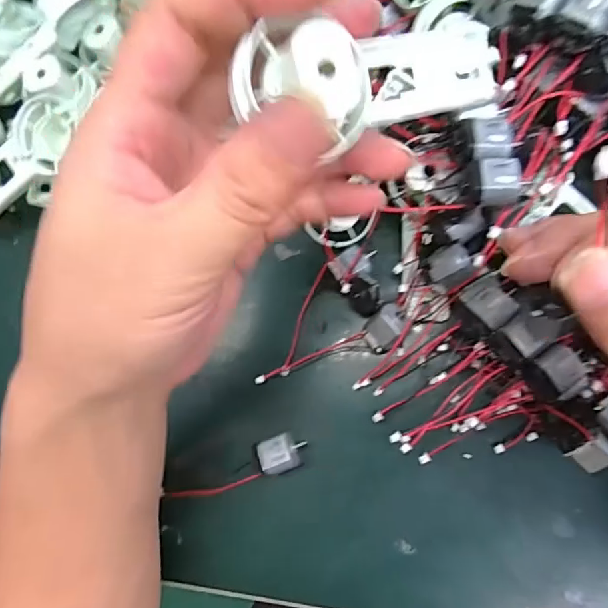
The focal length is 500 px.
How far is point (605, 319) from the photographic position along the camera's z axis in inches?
5.39

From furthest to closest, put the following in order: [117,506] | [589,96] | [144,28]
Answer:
[589,96] → [117,506] → [144,28]

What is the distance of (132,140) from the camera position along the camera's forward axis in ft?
0.46

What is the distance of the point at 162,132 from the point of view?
150mm

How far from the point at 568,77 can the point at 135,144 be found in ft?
0.61

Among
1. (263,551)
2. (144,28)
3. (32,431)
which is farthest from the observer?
(263,551)

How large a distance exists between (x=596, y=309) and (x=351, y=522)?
0.19 m

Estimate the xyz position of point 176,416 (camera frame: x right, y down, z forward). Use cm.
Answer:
(-7.0, 6.3, 27.6)

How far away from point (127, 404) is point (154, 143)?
0.09 metres

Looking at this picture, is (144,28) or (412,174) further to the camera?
(412,174)

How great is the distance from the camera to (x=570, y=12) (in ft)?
0.67

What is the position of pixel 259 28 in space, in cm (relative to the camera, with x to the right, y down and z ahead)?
(-1.2, -7.3, 14.0)

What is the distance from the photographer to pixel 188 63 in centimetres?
14.4

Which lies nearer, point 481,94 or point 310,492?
point 481,94

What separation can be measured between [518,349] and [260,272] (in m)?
0.15

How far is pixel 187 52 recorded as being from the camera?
0.14m

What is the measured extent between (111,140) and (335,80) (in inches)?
2.45

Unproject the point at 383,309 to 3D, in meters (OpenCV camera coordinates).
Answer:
(0.042, 0.004, 0.257)

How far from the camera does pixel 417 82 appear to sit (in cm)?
17.7

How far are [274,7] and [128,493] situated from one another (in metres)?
0.17

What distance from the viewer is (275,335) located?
0.965ft

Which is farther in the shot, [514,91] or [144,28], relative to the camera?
[514,91]

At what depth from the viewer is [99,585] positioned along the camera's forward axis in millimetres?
203
